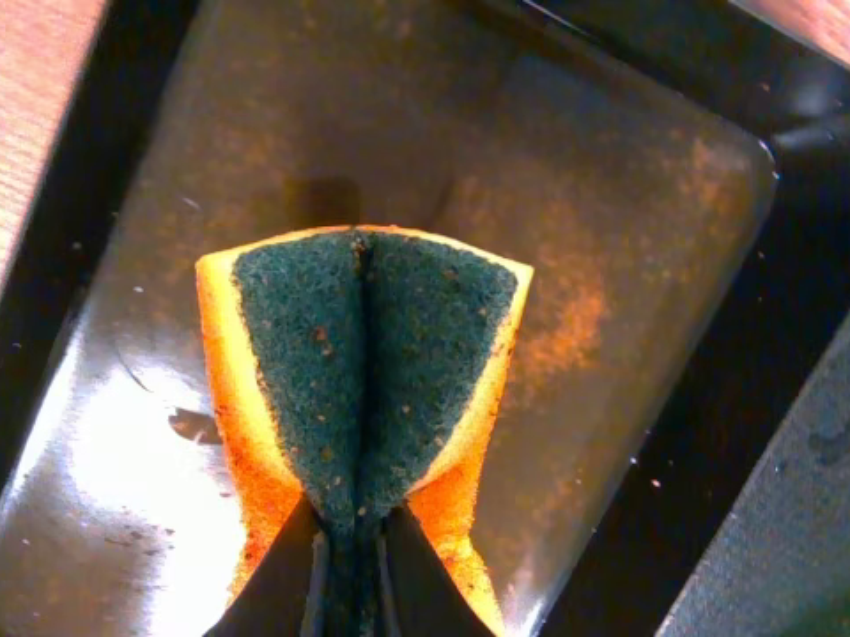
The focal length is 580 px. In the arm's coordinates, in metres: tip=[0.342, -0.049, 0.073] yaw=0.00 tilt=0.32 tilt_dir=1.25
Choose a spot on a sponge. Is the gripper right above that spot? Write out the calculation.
Sponge: at (358, 315)
Where the gripper would land: (344, 523)
Error right in the picture ≈ 0.002 m
Error up in the picture ≈ 0.035 m
Picture right, in the arm's axes = (cos(yaw), sin(yaw)) = (cos(0.00), sin(0.00)) = (1.000, 0.000)
Picture up, in the arm's axes = (-sin(yaw), cos(yaw)) = (0.000, 1.000)
Move = error right * picture right + error up * picture up = 0.002 * (1.000, 0.000) + 0.035 * (0.000, 1.000) = (0.002, 0.035) m
New position = tip + move = (0.342, -0.049) + (0.002, 0.035) = (0.344, -0.014) m
Distance to move = sqrt(0.002^2 + 0.035^2) = 0.035 m
Lined up (within 0.02 m)? 0.035 >= 0.02, so no
